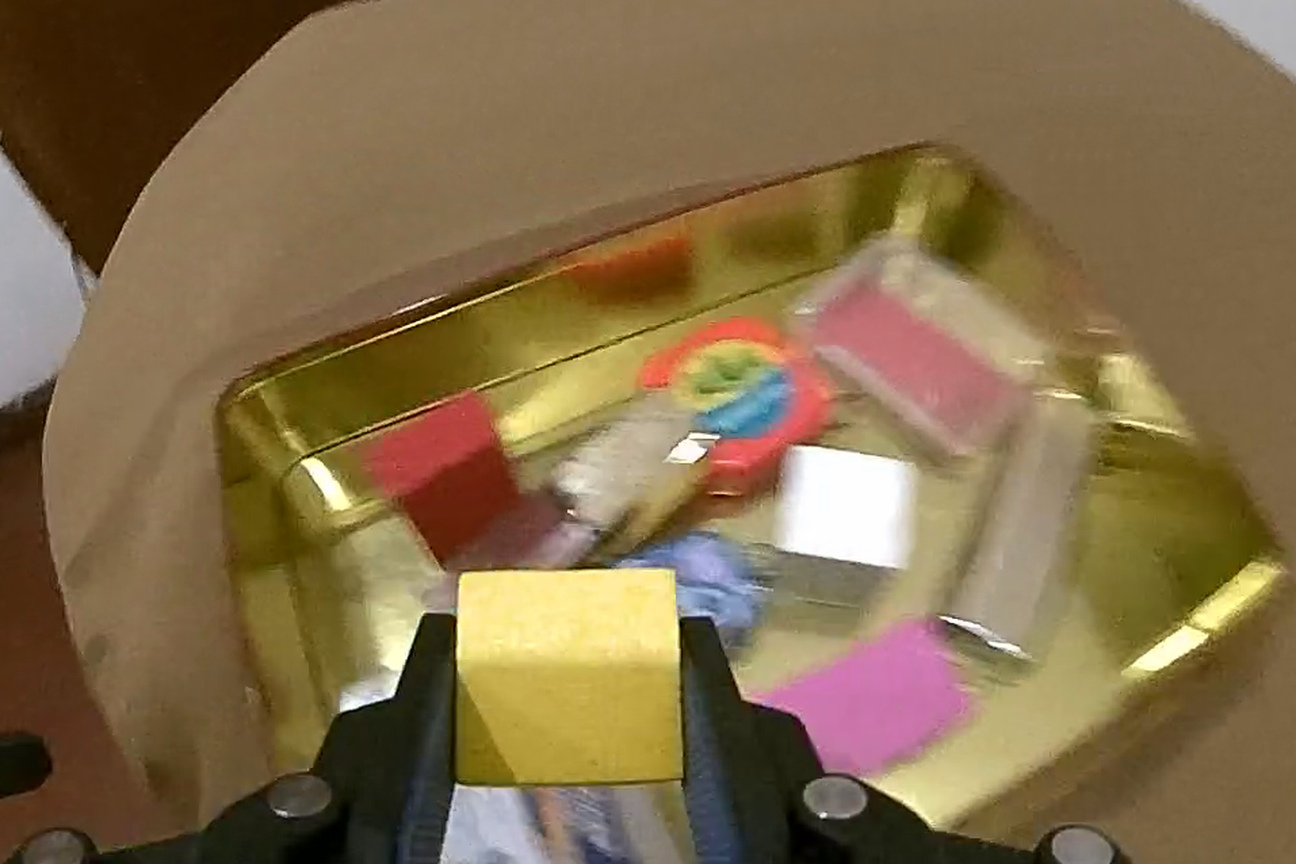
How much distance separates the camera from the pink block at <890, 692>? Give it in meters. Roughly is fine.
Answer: 0.22 m
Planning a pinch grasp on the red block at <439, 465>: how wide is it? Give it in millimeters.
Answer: 34 mm
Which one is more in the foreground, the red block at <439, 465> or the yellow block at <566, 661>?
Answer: the yellow block
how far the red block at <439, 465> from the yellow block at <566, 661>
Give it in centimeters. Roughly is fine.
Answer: 13 cm
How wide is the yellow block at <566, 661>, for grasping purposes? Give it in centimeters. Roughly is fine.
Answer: 3 cm
